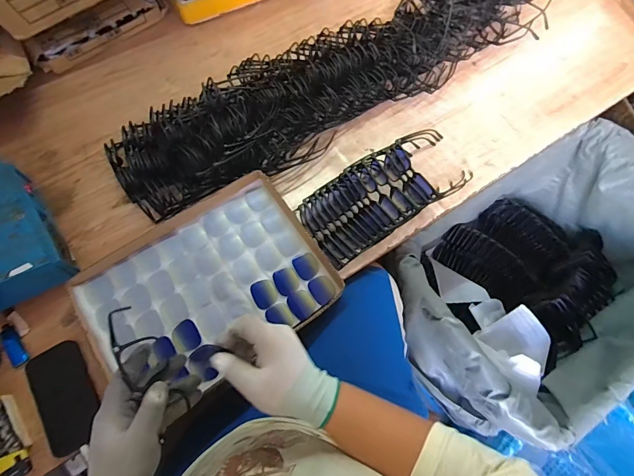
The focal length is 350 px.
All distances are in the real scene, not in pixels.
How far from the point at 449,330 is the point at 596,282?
0.538 m

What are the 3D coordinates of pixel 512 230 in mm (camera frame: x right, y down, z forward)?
(577, -22, 1031)

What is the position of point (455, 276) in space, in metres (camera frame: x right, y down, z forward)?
(0.357, 0.098, 0.901)

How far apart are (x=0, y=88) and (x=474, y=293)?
44.09 inches

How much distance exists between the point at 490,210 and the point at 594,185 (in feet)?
0.834

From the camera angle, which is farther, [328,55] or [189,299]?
[328,55]

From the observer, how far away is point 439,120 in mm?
795

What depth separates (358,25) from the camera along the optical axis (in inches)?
32.18

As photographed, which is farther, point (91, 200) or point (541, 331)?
point (541, 331)

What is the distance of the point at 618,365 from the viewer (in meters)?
0.674

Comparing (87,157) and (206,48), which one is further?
(206,48)

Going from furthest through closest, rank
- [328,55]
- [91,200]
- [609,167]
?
[609,167] → [328,55] → [91,200]

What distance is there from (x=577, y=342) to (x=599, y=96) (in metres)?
0.605

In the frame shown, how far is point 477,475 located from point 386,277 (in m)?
0.368

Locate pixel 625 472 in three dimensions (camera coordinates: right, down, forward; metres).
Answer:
(1.041, 0.791, 1.175)

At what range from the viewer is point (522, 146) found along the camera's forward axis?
778 millimetres

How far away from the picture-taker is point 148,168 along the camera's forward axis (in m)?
0.675

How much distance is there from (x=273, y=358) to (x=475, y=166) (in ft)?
2.030

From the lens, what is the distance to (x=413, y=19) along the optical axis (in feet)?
2.679

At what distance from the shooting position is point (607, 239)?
0.997 meters

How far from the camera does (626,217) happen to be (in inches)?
36.15

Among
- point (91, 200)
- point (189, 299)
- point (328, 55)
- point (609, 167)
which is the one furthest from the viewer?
point (609, 167)

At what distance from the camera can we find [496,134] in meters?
0.789
